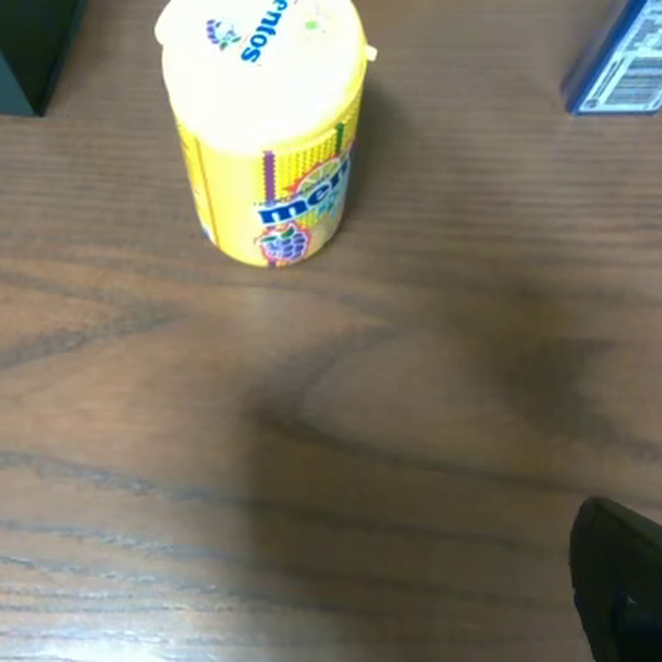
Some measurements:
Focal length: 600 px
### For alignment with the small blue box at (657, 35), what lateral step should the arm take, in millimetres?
right 139 millimetres

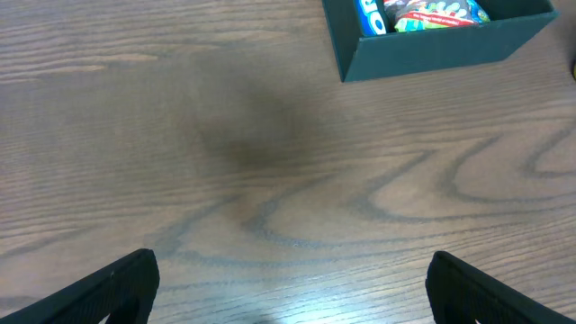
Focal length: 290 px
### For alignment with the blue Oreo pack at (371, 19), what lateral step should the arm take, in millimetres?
right 85 millimetres

